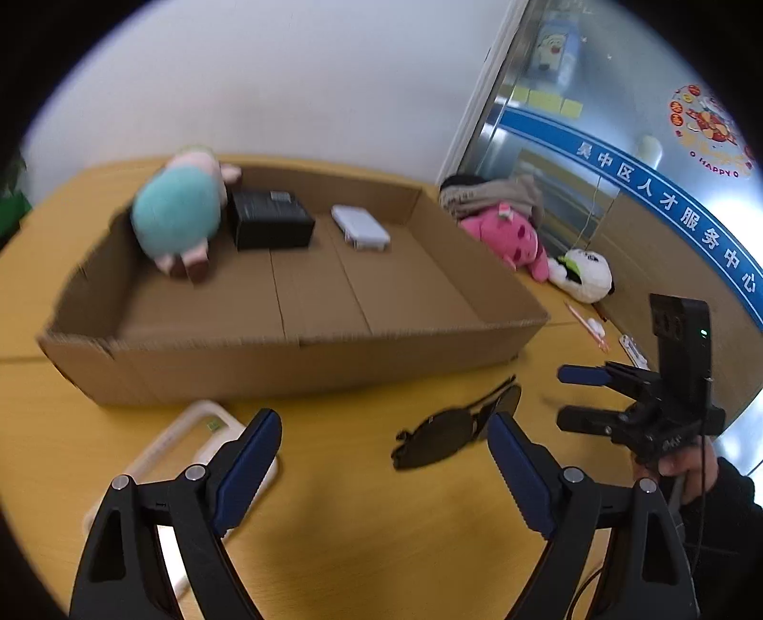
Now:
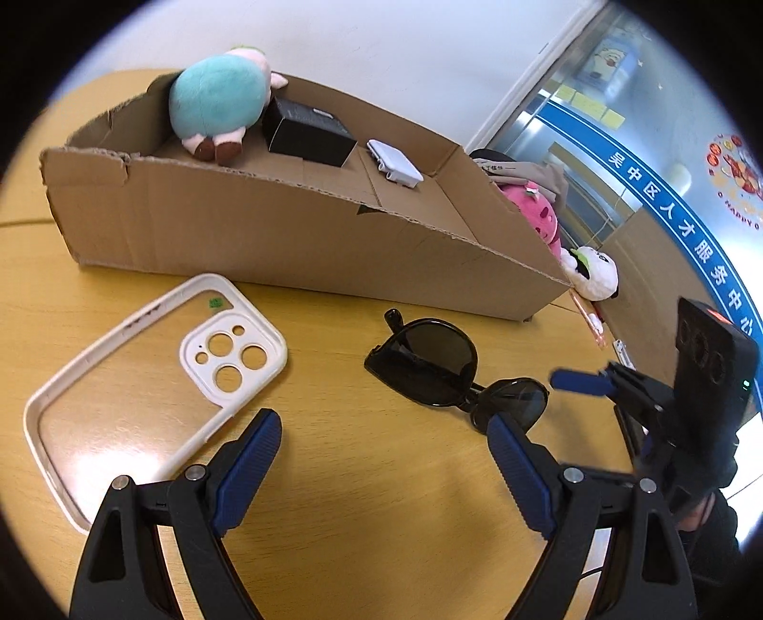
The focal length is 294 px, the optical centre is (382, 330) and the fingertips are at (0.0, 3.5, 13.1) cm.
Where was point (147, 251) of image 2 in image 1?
[148, 394]
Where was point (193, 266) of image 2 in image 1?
[189, 397]
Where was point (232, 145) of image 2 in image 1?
[199, 264]
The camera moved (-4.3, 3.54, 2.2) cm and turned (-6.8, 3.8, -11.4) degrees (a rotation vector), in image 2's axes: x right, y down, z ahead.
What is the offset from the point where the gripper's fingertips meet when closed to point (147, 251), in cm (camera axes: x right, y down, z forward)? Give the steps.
Same point in image 1: (148, 394)
Lens distortion: too large to triangulate
Estimated depth ~ 11.5 cm
Right of the camera ~ -12.5 cm
Down from the camera ~ -4.2 cm
Offset = (right, down, depth) - fingertips = (-12.5, -4.2, 11.5) - (0.0, 3.5, 13.1) = (-12.5, -7.7, -1.6) cm
If I closed now, would that point be between the fingertips? no
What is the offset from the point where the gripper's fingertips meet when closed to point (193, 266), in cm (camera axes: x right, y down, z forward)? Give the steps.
Same point in image 1: (189, 397)
Lens distortion: too large to triangulate
Estimated depth ~ 13.9 cm
Right of the camera ~ -10.7 cm
Down from the camera ~ -3.6 cm
Offset = (right, down, depth) - fingertips = (-10.7, -3.6, 13.9) - (0.0, 3.5, 13.1) = (-10.7, -7.1, 0.8) cm
If I closed now, would that point be between the fingertips? no
